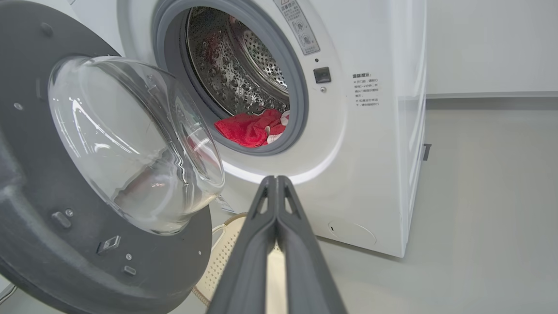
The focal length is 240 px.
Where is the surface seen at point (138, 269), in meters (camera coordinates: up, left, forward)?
(-0.112, 0.140, 0.225)

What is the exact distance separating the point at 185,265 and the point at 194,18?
18.13 inches

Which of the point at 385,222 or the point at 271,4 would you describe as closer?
the point at 271,4

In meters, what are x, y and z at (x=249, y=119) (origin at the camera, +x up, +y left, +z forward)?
(0.086, 0.069, 0.549)

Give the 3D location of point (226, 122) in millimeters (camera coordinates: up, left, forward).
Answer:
(78, 117, 529)

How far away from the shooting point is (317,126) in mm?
377

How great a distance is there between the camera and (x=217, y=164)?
13.95 inches

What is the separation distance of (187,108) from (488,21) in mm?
766

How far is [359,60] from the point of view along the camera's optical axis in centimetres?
26.3

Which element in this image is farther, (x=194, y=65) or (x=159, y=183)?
(x=194, y=65)

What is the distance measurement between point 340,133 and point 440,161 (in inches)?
19.76

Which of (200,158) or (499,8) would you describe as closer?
(200,158)

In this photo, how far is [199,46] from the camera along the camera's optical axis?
527 millimetres

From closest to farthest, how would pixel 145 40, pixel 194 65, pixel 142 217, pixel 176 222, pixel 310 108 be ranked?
pixel 142 217 < pixel 176 222 < pixel 310 108 < pixel 145 40 < pixel 194 65

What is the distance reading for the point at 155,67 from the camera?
350 mm

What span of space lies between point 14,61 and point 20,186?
4.79 inches

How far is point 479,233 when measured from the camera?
1.693 feet

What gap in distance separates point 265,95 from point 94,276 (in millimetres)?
527

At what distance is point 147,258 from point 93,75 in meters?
0.212

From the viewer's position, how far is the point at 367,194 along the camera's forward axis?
16.00 inches

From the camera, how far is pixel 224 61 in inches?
23.79

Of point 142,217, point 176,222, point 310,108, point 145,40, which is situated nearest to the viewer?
point 142,217

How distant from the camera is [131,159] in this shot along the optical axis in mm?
250
